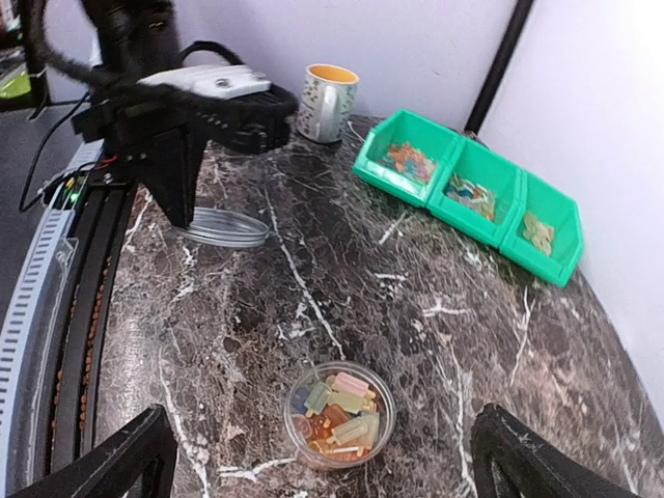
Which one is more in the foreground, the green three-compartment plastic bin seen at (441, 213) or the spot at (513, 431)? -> spot at (513, 431)
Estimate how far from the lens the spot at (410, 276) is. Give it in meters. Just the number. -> 0.427
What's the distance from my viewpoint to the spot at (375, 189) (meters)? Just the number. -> 0.536
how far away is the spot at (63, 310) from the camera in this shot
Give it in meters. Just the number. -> 0.300
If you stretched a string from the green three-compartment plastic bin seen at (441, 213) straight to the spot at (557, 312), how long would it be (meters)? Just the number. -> 0.230
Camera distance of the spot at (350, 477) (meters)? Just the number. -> 0.258
